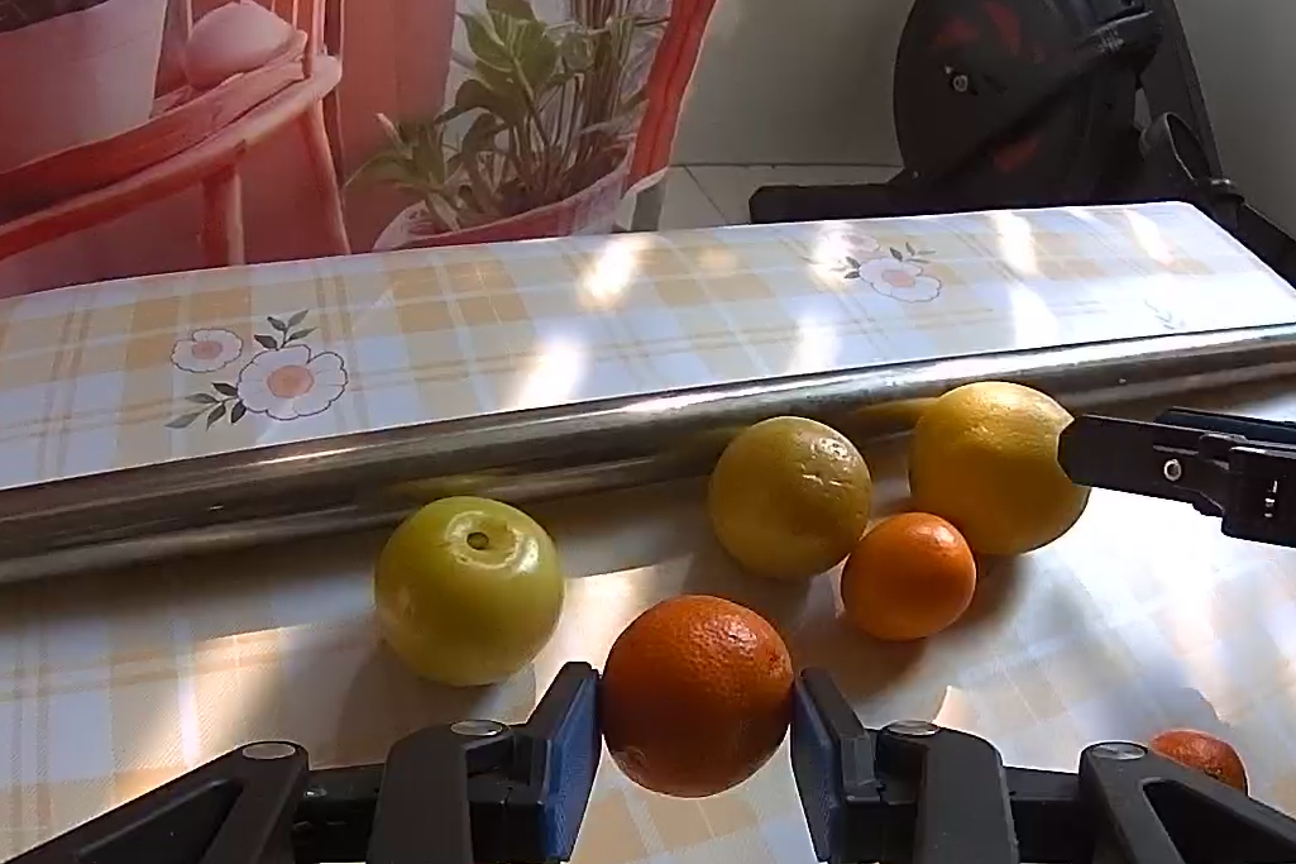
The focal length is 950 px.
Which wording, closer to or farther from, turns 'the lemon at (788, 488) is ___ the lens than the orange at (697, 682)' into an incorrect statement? closer to
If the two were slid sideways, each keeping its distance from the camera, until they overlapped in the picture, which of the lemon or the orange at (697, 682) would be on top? the orange
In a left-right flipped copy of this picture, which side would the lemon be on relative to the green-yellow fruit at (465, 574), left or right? left
